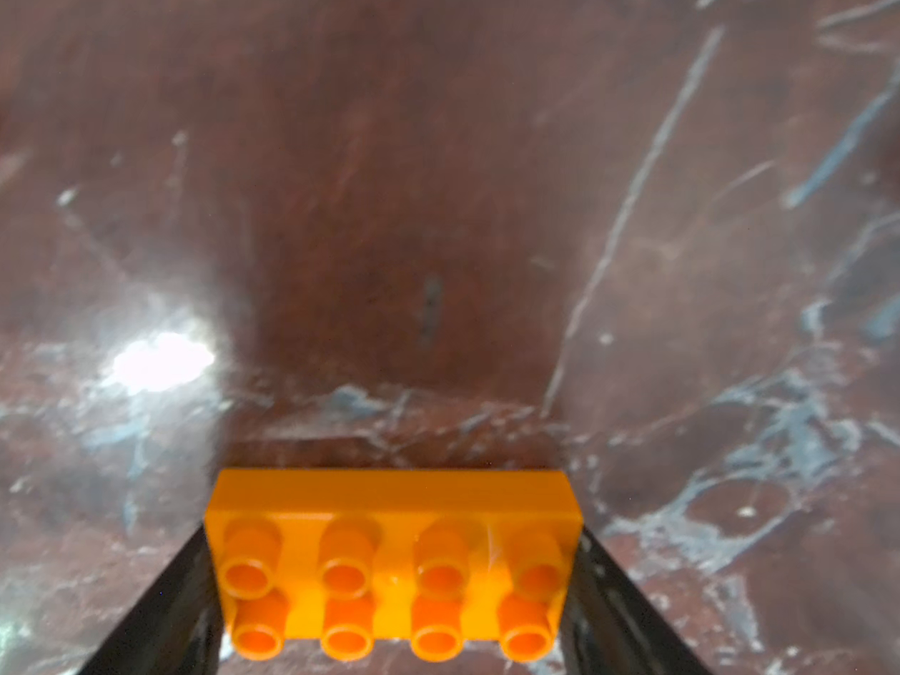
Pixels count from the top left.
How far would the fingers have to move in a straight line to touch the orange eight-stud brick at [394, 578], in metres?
0.011 m from the fingertips.
